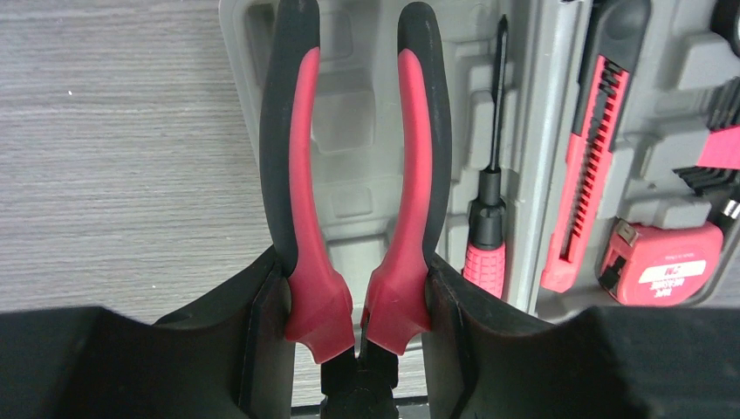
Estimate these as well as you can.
**Question:** distance from the spot at pixel (x=351, y=188) to the spot at pixel (x=63, y=168)?
1. 13.4 cm
2. 20.8 cm
3. 8.6 cm
4. 5.6 cm
**Answer:** 1. 13.4 cm

**Question:** How much distance separates the camera from the spot at pixel (x=464, y=216)?
1. 9.4 cm
2. 19.5 cm
**Answer:** 2. 19.5 cm

**Question:** What is the depth value of the spot at pixel (x=83, y=28)?
1. 27.7 cm
2. 14.5 cm
3. 7.6 cm
**Answer:** 2. 14.5 cm

